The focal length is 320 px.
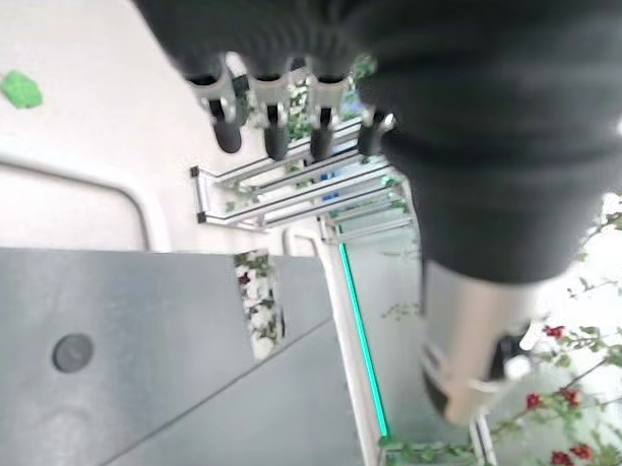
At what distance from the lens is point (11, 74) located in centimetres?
63.7

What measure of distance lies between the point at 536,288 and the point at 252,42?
9.0cm

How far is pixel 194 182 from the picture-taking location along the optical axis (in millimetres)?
1056

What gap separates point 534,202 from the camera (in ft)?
0.198

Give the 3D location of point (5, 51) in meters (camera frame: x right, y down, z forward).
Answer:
(-0.596, -0.354, 0.640)

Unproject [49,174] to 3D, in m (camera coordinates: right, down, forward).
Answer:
(-0.516, -0.115, 0.640)

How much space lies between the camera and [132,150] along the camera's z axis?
86.0 cm

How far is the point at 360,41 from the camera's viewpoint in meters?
0.068

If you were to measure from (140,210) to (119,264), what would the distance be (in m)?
0.650

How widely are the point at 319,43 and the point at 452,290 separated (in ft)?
0.233

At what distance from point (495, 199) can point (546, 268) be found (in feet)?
0.072

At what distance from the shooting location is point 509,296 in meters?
0.074

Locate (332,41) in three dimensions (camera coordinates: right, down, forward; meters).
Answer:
(0.005, -0.047, 0.081)

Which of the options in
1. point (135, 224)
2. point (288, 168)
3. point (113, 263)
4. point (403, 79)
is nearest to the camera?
point (403, 79)

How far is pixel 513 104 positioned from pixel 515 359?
6.9cm

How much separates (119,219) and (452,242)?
832 mm

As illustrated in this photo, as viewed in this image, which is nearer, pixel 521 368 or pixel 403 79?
pixel 403 79

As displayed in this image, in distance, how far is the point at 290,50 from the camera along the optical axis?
0.086m

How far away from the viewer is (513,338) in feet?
0.267

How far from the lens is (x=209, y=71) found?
10.2cm

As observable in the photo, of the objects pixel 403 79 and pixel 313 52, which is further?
pixel 313 52

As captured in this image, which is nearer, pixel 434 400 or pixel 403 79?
pixel 403 79

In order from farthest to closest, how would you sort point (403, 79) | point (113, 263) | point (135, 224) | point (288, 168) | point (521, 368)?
point (288, 168)
point (135, 224)
point (113, 263)
point (521, 368)
point (403, 79)
